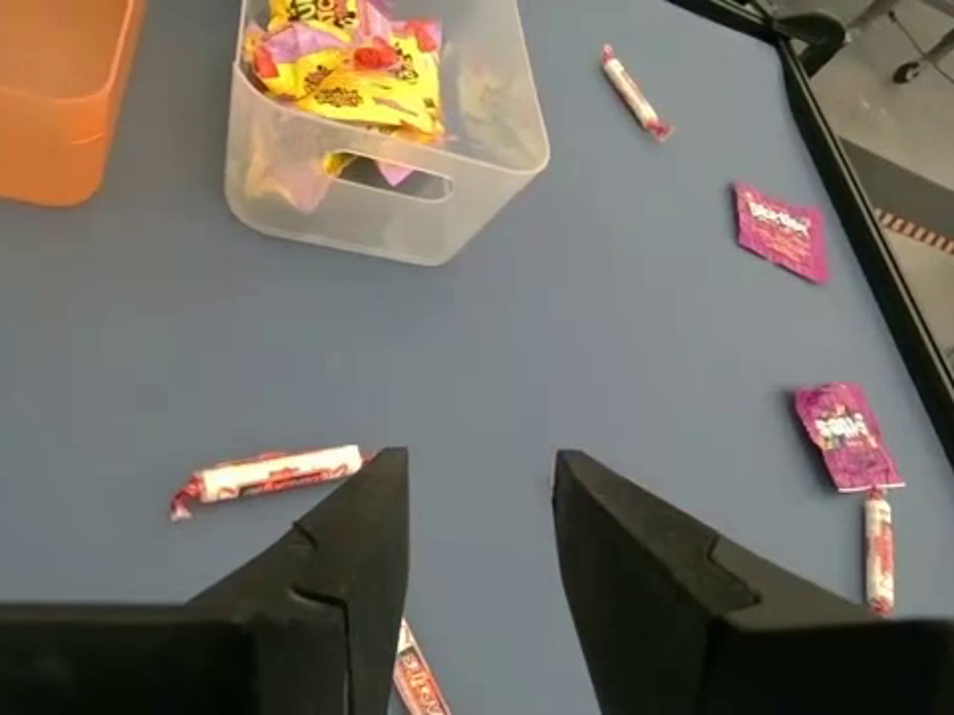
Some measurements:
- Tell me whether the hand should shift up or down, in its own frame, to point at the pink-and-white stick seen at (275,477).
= down
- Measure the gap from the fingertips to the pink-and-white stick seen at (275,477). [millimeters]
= 157
